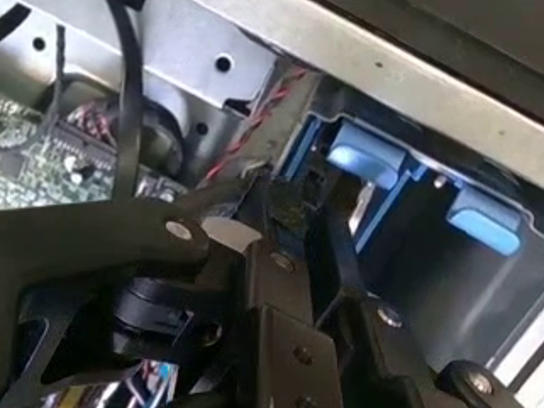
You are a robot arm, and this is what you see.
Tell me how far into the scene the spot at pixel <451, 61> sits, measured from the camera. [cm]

approximately 13.1 centimeters

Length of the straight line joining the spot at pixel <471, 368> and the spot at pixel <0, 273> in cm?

approximately 8.0 centimeters

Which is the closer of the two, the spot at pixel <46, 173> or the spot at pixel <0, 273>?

the spot at pixel <0, 273>

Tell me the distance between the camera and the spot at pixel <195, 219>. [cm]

approximately 11.7 centimeters

